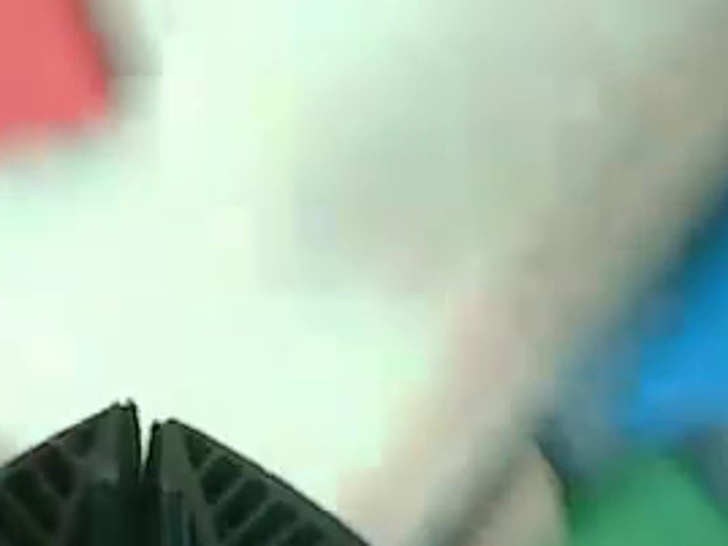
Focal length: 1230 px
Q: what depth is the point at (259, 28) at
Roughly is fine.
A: 15 centimeters, roughly.
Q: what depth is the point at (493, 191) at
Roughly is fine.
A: 16 centimeters, roughly.
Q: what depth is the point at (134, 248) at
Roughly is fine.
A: 16 centimeters, roughly.
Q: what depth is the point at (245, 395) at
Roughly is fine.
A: 17 centimeters, roughly.
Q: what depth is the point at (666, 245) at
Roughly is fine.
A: 17 centimeters, roughly.
